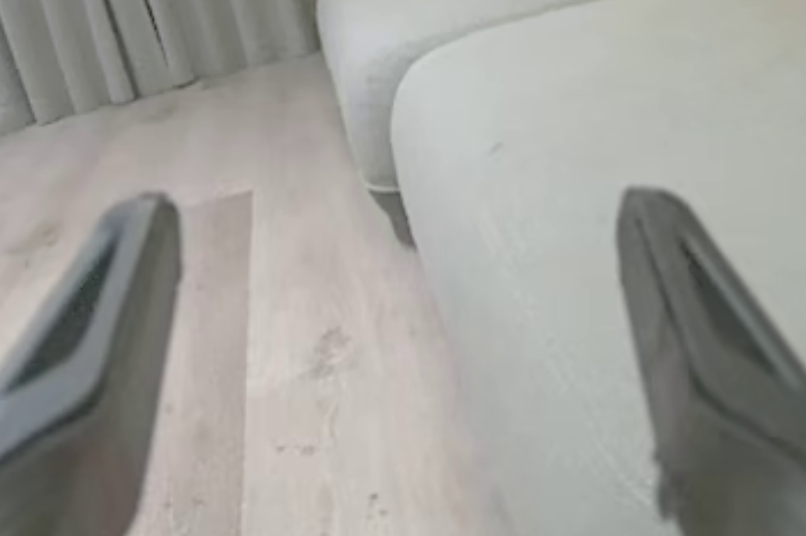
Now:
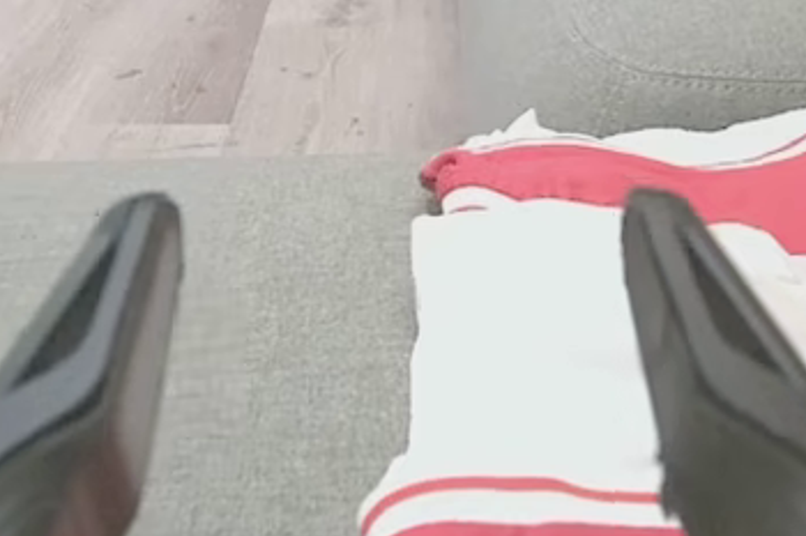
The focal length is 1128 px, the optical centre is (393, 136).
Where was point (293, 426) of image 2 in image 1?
out of view
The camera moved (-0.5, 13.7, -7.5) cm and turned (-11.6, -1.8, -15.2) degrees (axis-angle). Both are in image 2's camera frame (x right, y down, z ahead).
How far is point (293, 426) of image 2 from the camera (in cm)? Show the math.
Same point in image 1: out of view, so can't triangulate
Depth by eye ≈ 26.0 cm
